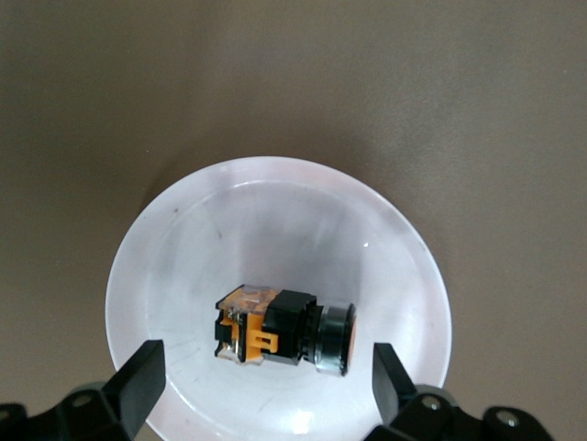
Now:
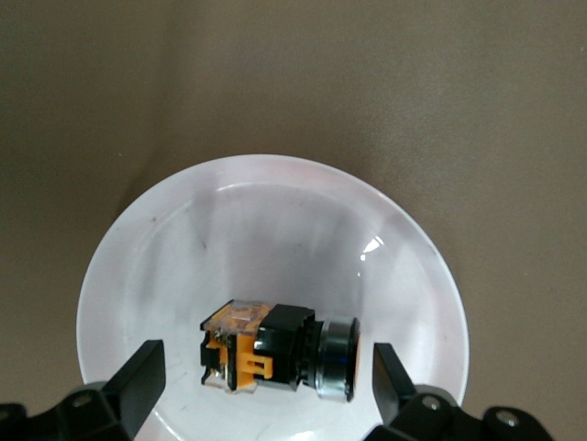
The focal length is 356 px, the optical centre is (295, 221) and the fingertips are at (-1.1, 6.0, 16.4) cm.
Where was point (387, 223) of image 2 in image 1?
[384, 221]
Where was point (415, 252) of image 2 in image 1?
[407, 248]
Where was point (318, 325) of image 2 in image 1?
[319, 309]
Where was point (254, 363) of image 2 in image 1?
[262, 339]
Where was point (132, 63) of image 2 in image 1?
[160, 69]
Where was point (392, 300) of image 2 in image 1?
[385, 290]
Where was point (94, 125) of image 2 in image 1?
[125, 124]
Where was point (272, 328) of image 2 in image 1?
[278, 309]
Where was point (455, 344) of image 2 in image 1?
[440, 331]
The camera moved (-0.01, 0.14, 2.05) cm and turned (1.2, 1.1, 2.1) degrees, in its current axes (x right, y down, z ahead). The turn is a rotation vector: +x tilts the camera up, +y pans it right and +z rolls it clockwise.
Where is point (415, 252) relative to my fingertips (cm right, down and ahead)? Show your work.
In image 1: (407, 248)
Lens distortion: small
Without the rotation = (407, 248) rotated by (-1.2, -1.1, -2.1) degrees = (401, 251)
Parallax in x = 401 - 415 = -14 px
Pixels from centre = 401 - 295 = 106 px
Depth = (focal length * move right - pixels from centre * move ahead) / parallax = (356 * (-0.01) - 106 * 2.05) / (-14) = (-3.56 - 217.3) / (-14) = -220.86 / (-14) = 15.8 cm
Right of the camera = (x - centre x) * depth / focal length = (415 - 295) * 15.8 / 356 = 5.3 cm
Down from the camera = (y - centre y) * depth / focal length = (252 - 221) * 15.8 / 356 = 1.4 cm
Offset = (right, down, depth) - fingertips = (5.3, 1.4, 15.8) - (-1.1, 6.0, 16.4) = (6.4, -4.6, -0.6) cm
Would the fingertips close on that exact spot? no
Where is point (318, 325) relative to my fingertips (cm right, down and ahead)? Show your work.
In image 1: (319, 309)
Lens distortion: small
Without the rotation = (319, 309) rotated by (-1.2, -1.1, -2.1) degrees = (316, 316)
Parallax in y = 316 - 325 = -9 px, too small to triangulate
Estimated depth ≈ 15.4 cm
Right of the camera = (x - centre x) * depth / focal length = (318 - 295) * 15.4 / 356 = 1.0 cm
Down from the camera = (y - centre y) * depth / focal length = (325 - 221) * 15.4 / 356 = 4.5 cm
Offset = (right, down, depth) - fingertips = (1.0, 4.5, 15.4) - (-1.1, 6.0, 16.4) = (2.1, -1.5, -1.0) cm
Would the fingertips close on that exact spot? maybe
